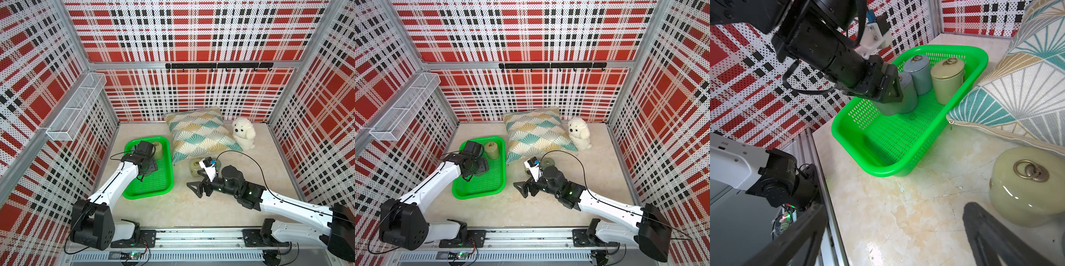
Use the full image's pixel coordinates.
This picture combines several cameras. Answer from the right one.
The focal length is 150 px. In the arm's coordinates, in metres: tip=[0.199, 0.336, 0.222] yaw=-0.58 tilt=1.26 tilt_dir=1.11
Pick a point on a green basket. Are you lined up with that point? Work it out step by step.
Green basket: pixel (897, 142)
Spot straight below the gripper: (938, 258)
Error right in the image ≈ -0.058 m
Error up in the image ≈ 0.230 m
Image right, in the arm's axes = (cos(yaw), sin(yaw)) = (cos(-0.58), sin(-0.58)) = (0.836, -0.548)
Image up, in the arm's axes = (-sin(yaw), cos(yaw)) = (0.548, 0.836)
Move = error right × image right + error up × image up = -0.058 × (0.836, -0.548) + 0.230 × (0.548, 0.836) = (0.078, 0.224) m
Target = tip + move = (0.199, 0.336) + (0.078, 0.224) = (0.277, 0.560) m
Length of the move = √(0.078² + 0.224²) = 0.237 m
Lined up (within 0.02 m)? 0.237 ≥ 0.02, so no
